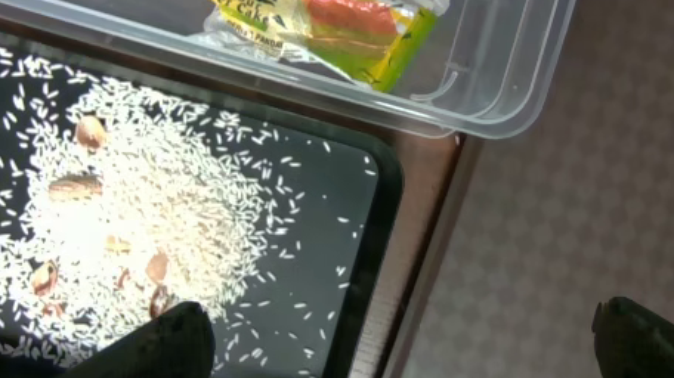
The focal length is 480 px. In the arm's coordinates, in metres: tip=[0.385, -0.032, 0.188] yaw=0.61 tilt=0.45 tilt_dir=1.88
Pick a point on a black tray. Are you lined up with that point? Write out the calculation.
Black tray: at (355, 194)
Where the gripper would land: (351, 203)
Offset right in the image ≈ 0.003 m
Offset up in the image ≈ 0.005 m
Image right, in the arm's axes = (cos(yaw), sin(yaw)) = (cos(0.61), sin(0.61)) = (0.820, 0.573)
Image up, in the arm's axes = (-sin(yaw), cos(yaw)) = (-0.573, 0.820)
Move = offset right * image right + offset up * image up = 0.003 * (0.820, 0.573) + 0.005 * (-0.573, 0.820) = (0.000, 0.006) m
Target = tip + move = (0.385, -0.032) + (0.000, 0.006) = (0.385, -0.026) m
Length of the move = sqrt(0.000^2 + 0.006^2) = 0.006 m
Lined up (within 0.02 m)? 0.006 < 0.02, so yes
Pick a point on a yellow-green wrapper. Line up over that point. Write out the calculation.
Yellow-green wrapper: at (293, 0)
Where the gripper would land: (351, 203)
Offset right in the image ≈ -0.032 m
Offset up in the image ≈ 0.109 m
Image right, in the arm's axes = (cos(yaw), sin(yaw)) = (cos(0.61), sin(0.61)) = (0.820, 0.573)
Image up, in the arm's axes = (-sin(yaw), cos(yaw)) = (-0.573, 0.820)
Move = offset right * image right + offset up * image up = -0.032 * (0.820, 0.573) + 0.109 * (-0.573, 0.820) = (-0.089, 0.071) m
Target = tip + move = (0.385, -0.032) + (-0.089, 0.071) = (0.296, 0.039) m
Length of the move = sqrt((-0.089)^2 + 0.071^2) = 0.114 m
Lined up to begin with (within 0.02 m)? 0.114 >= 0.02, so no
